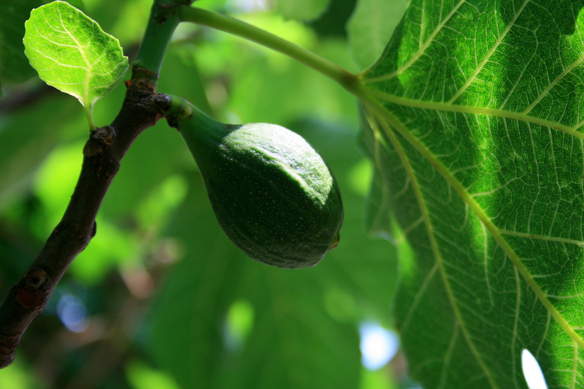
I need the length of the green fig fruit. In centimeters, please.

Roughly 5.3cm at its longest.

Length of the fig stem located at 270,43? In centimeters, please.

Roughly 5.3cm.

Is the green fig fruit's width under 2cm? Answer yes or no.

No

Say the depth of the fig stem located at 270,43. In centimeters, please.

The fig stem located at 270,43 sits about 20.0cm away.

